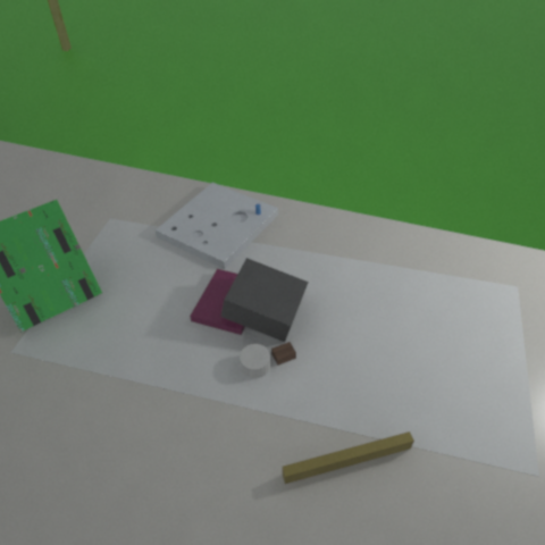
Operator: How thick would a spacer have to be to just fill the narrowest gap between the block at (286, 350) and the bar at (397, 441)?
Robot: 11.9cm.
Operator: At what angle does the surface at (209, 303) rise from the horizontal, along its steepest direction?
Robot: 0 degrees.
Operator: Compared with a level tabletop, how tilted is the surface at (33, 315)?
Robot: 56 degrees.
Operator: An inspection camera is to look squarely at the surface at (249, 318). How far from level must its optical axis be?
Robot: 0 degrees.
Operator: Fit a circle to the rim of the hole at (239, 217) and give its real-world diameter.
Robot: 2.6cm.
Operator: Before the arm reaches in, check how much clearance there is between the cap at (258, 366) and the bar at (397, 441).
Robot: 10.9cm.
